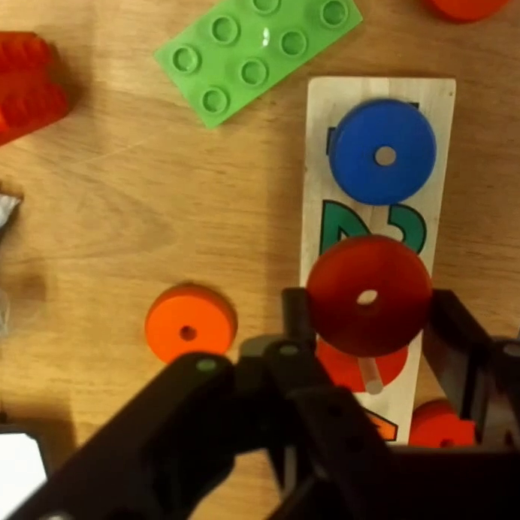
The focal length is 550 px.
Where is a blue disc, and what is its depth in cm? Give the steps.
Location: (385, 124)
Endpoints: (329, 152), (436, 152)
Size in the image = 436 − 329 = 107 px
Actual size ≈ 3.8 cm
Depth = focal length × actual size ÷ size in the image = 550 × 3.8 ÷ 107 = 19.5 cm
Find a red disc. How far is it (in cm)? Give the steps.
Location: (369, 282)
Endpoints: (309, 296), (430, 296)
Size in the image = 430 − 309 = 121 px
Actual size ≈ 3.5 cm
Depth = focal length × actual size ÷ size in the image = 550 × 3.5 ÷ 121 = 15.9 cm
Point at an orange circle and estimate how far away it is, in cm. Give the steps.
Location: (192, 323)
Endpoints: (145, 328), (234, 314)
Size in the image = √((234 − 145)² + (328 − 314)²) = 90 px
Actual size ≈ 3.8 cm
Depth = focal length × actual size ÷ size in the image = 550 × 3.8 ÷ 90 = 23.2 cm
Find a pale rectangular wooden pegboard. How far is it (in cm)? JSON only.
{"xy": [336, 92], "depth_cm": 19.9}
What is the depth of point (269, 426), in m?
0.12
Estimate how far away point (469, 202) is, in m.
0.23
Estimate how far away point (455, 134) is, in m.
0.22
